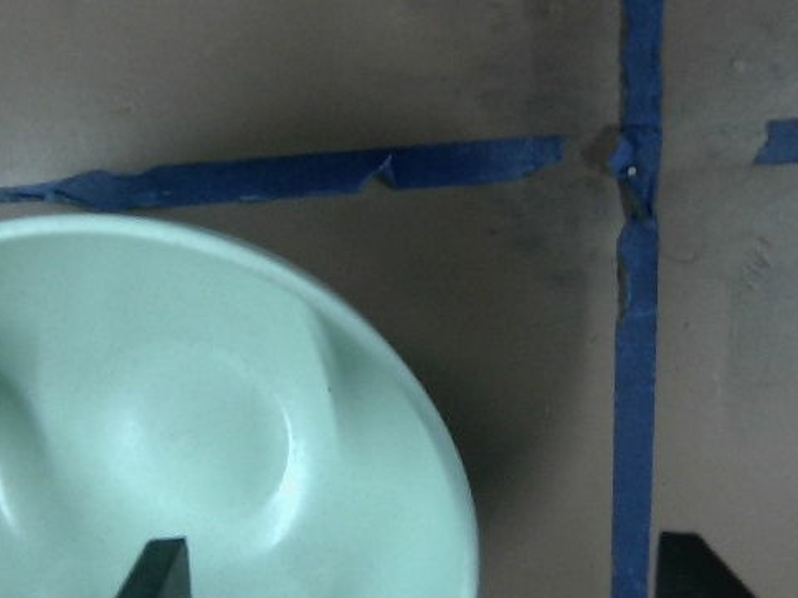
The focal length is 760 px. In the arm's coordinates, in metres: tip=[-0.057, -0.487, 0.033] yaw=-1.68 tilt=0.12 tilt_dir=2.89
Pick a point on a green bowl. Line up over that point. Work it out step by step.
Green bowl: pixel (63, 392)
Where the gripper would land: (420, 559)
Offset right in the image ≈ -0.083 m
Offset up in the image ≈ 0.027 m
Image right, in the arm's axes = (cos(yaw), sin(yaw)) = (cos(-1.68), sin(-1.68)) = (-0.109, -0.994)
Image up, in the arm's axes = (-sin(yaw), cos(yaw)) = (0.994, -0.109)
Move = offset right · image right + offset up · image up = -0.083 · (-0.109, -0.994) + 0.027 · (0.994, -0.109) = (0.036, 0.080) m
Goal = tip + move = (-0.057, -0.487) + (0.036, 0.080) = (-0.021, -0.407) m
Distance to move = √(0.036² + 0.080²) = 0.088 m
Lined up before the move (within 0.02 m)? 0.088 ≥ 0.02, so no
